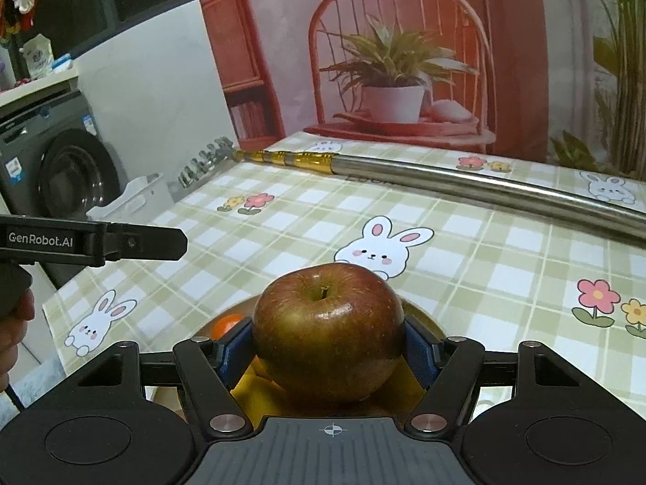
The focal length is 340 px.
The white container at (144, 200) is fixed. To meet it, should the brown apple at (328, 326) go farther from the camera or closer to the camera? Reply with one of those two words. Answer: farther
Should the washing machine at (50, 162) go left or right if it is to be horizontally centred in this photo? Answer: right
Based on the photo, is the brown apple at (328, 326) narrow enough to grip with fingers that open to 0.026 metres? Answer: no
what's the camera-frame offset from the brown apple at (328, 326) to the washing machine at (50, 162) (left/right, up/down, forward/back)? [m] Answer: 1.033 metres left, then 0.322 metres up, then 0.822 metres forward
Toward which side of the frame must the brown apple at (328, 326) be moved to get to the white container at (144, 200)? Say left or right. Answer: left
